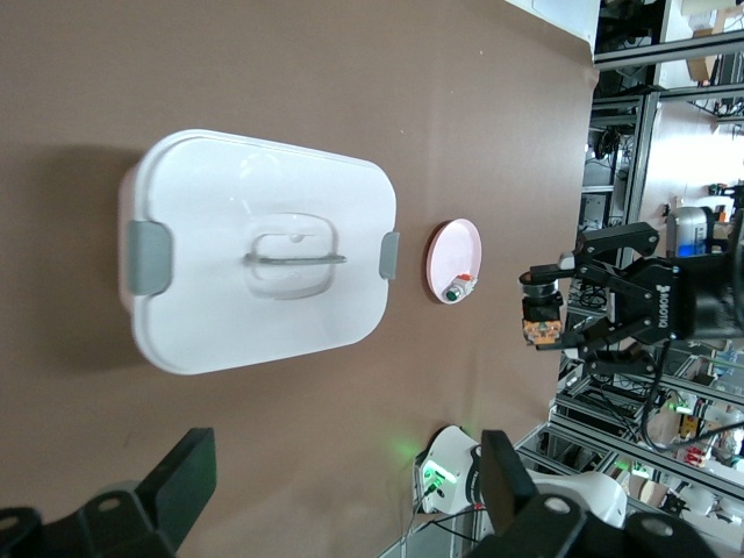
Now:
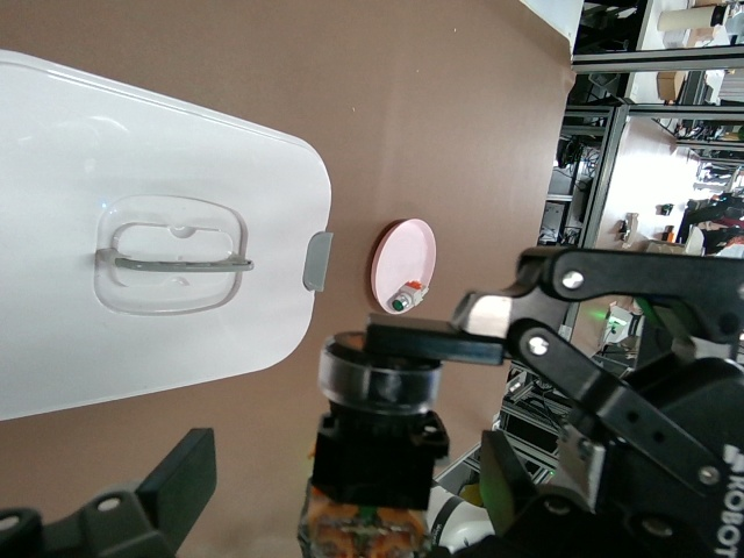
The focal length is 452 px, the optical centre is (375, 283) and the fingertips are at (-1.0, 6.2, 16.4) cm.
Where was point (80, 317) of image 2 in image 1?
[237, 302]
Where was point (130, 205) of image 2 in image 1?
[263, 221]
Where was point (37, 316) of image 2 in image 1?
[213, 301]
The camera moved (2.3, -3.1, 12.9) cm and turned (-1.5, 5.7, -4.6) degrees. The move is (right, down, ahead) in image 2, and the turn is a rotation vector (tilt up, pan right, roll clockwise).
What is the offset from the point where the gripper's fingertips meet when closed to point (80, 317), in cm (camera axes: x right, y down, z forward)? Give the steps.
In image 1: (237, 302)
Lens distortion: small
With the camera's turn undone = (237, 302) rotated by (1.5, -5.7, 4.6) degrees = (186, 277)
Disparity in x = 186 - 80 = 106 px
Pixels from centre = 186 - 375 = -189 px
Depth = (focal length * move right - pixels from centre * move ahead) / disparity = (452 * 2.3 - (-189) * 12.9) / 106 = (1039.6 - (-2438.1)) / 106 = 3477.7 / 106 = 32.8 cm
Right of the camera ≈ -21.6 cm
Down from the camera ≈ 2.5 cm
From the fingertips = (right, down, depth) - fingertips = (-21.6, 2.5, 32.8) - (-1.0, 6.2, 16.4) = (-20.6, -3.7, 16.4) cm
Is that point where the fingertips would close? no
